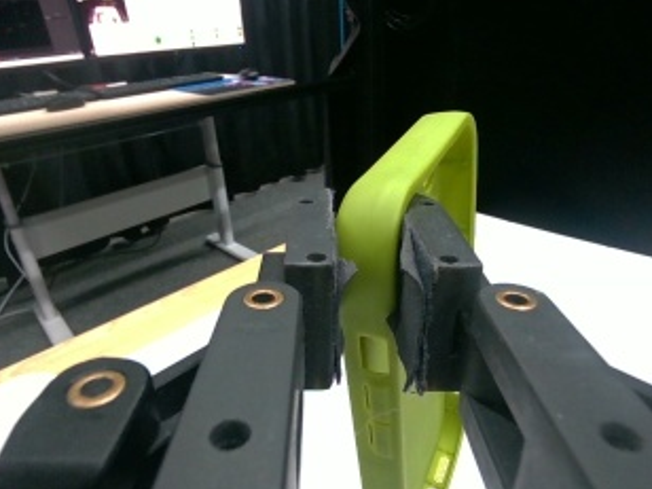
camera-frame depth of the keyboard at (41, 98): 1345 millimetres.
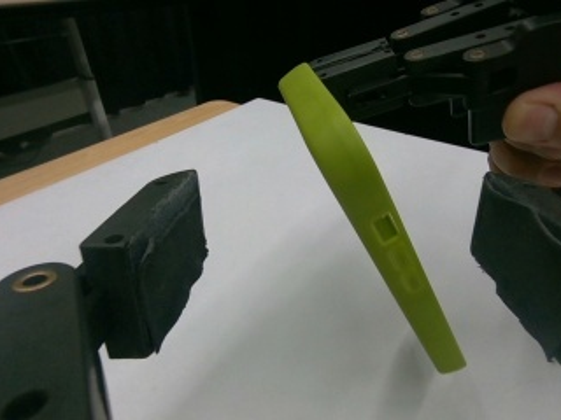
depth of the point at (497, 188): 91 millimetres.
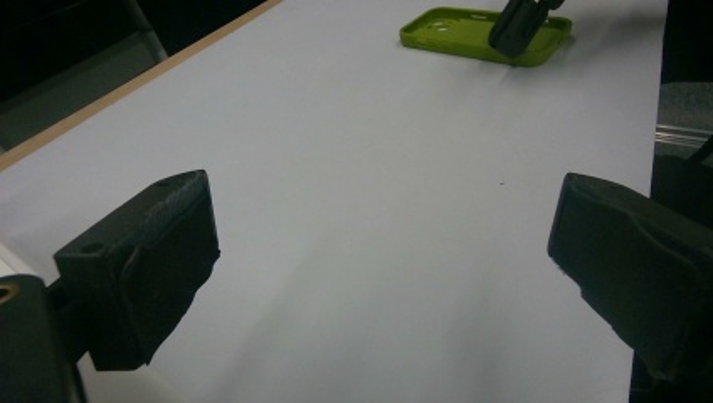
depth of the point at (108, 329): 64 millimetres.
